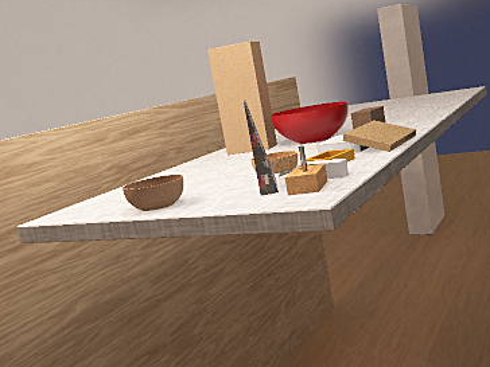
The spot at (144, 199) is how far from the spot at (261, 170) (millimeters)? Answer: about 180 mm
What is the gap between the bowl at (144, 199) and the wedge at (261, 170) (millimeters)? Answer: about 114 mm
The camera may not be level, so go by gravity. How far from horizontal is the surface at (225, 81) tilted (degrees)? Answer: about 90°
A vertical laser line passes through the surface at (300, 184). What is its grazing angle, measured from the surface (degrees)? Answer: about 0°
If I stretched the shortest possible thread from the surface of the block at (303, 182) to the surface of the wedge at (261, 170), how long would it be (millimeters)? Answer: about 20 mm
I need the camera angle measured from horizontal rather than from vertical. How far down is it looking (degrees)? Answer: about 10°
